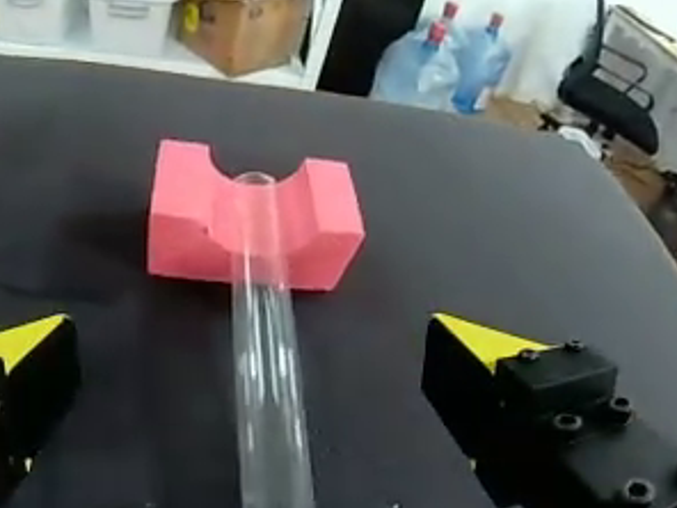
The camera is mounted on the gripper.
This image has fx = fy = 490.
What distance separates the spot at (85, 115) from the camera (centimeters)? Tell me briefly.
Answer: About 23.4 centimetres.
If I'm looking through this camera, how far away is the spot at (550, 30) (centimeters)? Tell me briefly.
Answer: Roughly 207.9 centimetres from the viewpoint.
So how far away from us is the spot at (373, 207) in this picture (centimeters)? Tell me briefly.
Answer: About 26.0 centimetres from the camera.
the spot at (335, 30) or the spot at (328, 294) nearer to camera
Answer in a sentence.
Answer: Pretty sure it's the spot at (328, 294).
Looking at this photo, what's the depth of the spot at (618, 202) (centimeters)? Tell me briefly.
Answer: Looks like 36.4 centimetres.
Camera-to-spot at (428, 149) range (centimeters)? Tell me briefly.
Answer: Estimated at 31.8 centimetres.
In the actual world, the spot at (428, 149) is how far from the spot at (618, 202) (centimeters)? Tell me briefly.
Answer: About 18.9 centimetres, straight-line.
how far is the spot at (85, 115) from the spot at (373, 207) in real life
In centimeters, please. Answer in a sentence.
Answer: I get 16.8 centimetres.
